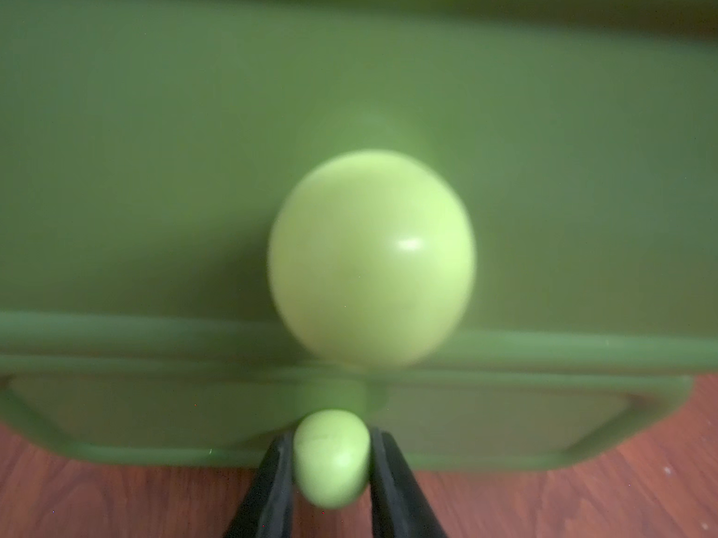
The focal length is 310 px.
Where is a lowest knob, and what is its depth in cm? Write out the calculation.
Pixel: (331, 468)
Opposite edges: (294, 459), (369, 459)
Apparent size = 369 - 294 = 75 px
Actual size: about 1.9 cm
Distance = focal length * actual size / apparent size = 310 * 1.9 / 75 = 7.9 cm
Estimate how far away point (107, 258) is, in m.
0.06
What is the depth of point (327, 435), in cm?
8.0
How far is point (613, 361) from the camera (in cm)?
7.2
